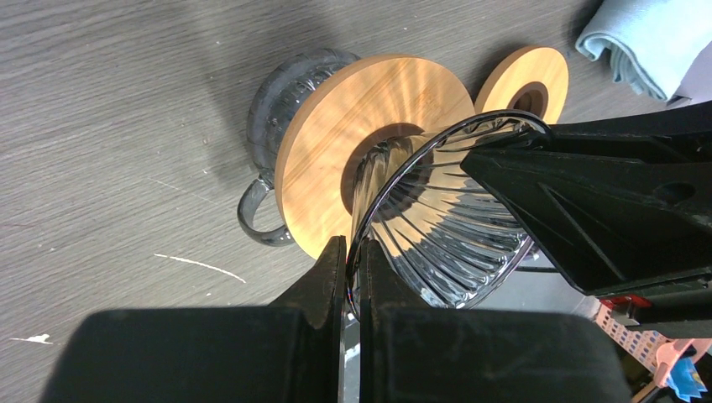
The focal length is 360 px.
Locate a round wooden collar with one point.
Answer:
(336, 143)
